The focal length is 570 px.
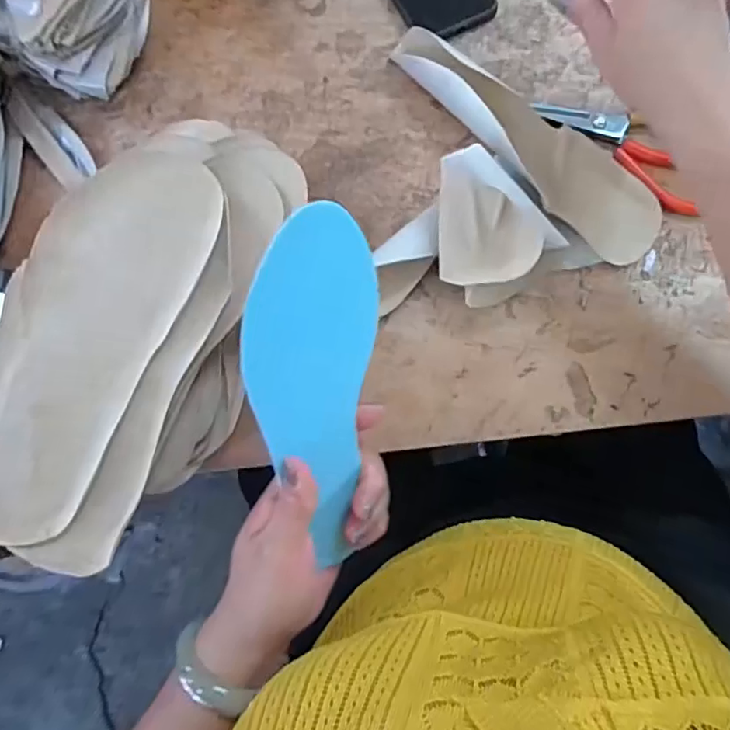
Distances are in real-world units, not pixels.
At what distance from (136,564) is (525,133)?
41.08 inches

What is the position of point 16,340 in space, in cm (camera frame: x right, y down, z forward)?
(-20.0, -1.7, 35.9)

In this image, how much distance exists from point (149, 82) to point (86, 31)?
0.205 ft

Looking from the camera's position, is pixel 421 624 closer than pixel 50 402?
Yes

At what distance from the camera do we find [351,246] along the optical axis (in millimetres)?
284

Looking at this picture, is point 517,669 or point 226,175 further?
point 226,175

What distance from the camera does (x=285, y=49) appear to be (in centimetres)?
48.9

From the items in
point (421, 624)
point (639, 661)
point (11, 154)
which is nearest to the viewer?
point (639, 661)

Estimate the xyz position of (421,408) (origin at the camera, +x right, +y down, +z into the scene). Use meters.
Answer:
(0.044, 0.029, 0.415)

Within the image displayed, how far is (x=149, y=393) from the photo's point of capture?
0.36 metres

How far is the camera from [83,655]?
113.6 cm

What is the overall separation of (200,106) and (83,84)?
0.283 feet

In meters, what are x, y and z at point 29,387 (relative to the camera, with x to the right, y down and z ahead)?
(-0.192, 0.011, 0.360)

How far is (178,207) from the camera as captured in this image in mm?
375

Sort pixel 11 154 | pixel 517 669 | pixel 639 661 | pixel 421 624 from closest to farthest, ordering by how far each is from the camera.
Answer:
pixel 639 661
pixel 517 669
pixel 421 624
pixel 11 154

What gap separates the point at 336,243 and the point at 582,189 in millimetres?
254

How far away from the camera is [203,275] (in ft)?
1.20

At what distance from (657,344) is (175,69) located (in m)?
0.46

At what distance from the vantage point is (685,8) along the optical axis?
0.956ft

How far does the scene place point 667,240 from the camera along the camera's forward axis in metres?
0.41

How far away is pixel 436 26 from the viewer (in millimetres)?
468

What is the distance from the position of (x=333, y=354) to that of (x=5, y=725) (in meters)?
1.22

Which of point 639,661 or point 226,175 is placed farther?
point 226,175
